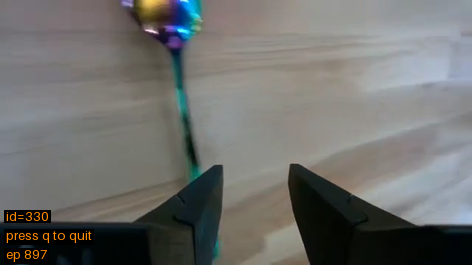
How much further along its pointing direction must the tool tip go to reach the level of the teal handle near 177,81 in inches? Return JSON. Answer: {"answer_in": 1.0}
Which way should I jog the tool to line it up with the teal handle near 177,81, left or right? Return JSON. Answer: {"answer": "left"}
